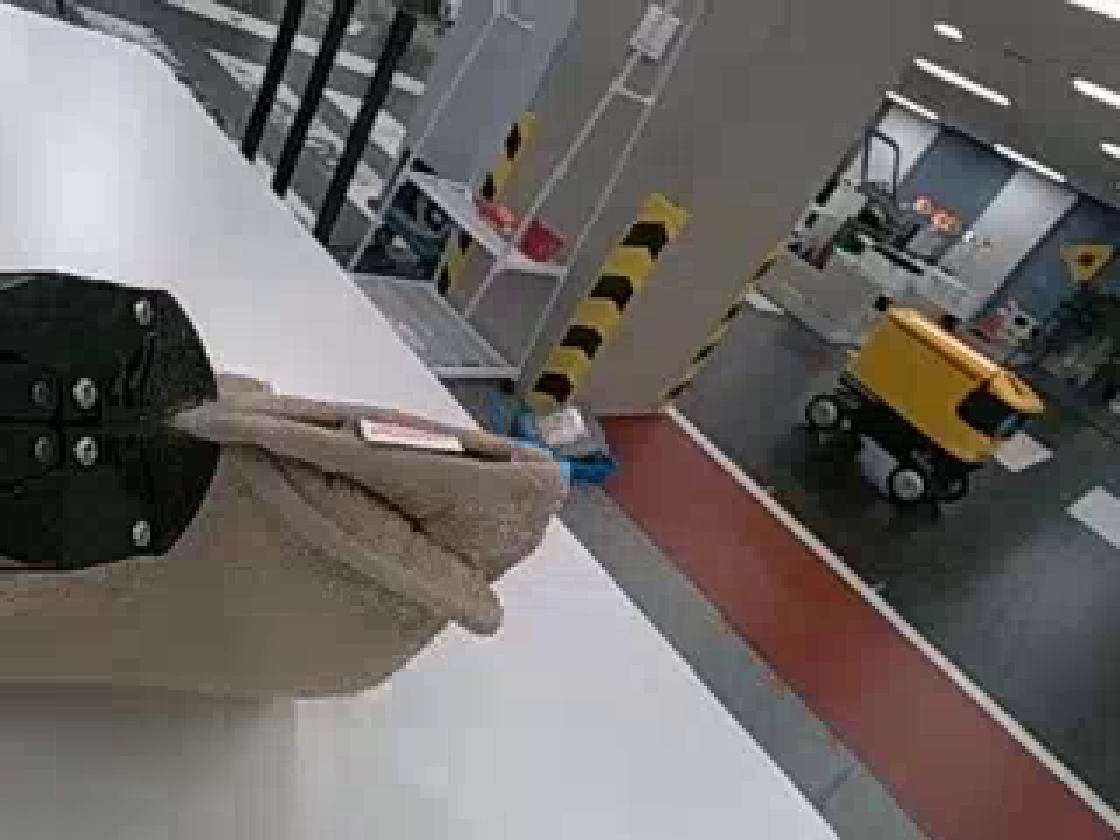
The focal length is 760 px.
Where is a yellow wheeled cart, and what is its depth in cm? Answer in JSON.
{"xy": [929, 397], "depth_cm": 352.3}
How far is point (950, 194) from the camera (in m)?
7.868
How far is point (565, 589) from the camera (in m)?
0.498
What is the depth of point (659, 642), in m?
0.501
